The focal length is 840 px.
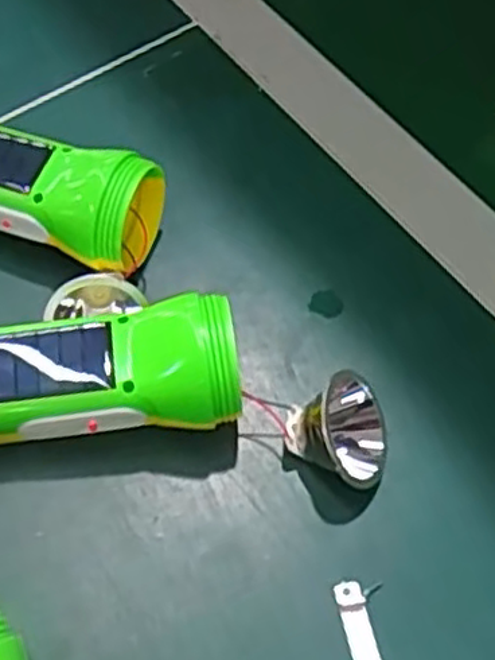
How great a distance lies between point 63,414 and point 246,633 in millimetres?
103

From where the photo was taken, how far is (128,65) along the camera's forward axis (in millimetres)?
440

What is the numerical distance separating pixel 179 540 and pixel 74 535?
0.040 m

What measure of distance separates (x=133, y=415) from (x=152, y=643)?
0.266 ft

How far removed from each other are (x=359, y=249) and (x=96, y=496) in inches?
6.33

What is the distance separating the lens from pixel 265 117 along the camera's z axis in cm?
42.6

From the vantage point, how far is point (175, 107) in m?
0.431

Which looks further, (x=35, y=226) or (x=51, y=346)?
(x=35, y=226)

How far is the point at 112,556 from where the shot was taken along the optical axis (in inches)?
12.73

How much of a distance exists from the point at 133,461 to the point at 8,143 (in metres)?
0.151

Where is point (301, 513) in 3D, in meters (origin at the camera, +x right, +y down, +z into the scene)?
(0.020, 0.071, 0.334)

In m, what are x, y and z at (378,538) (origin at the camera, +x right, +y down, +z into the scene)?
(0.049, 0.079, 0.333)

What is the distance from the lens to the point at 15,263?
0.379m

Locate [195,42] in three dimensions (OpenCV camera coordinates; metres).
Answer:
(-0.028, -0.158, 0.455)

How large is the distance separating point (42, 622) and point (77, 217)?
159mm

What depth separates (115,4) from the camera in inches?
20.38

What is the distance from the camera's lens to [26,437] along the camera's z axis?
320mm

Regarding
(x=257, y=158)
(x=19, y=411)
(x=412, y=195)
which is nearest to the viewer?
(x=19, y=411)

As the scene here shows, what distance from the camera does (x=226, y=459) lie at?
0.343 m

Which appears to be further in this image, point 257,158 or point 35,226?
point 257,158

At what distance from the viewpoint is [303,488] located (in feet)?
1.111

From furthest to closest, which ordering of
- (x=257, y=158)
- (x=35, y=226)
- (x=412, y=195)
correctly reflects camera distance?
(x=412, y=195) > (x=257, y=158) > (x=35, y=226)

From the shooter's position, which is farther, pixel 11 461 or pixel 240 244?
pixel 240 244
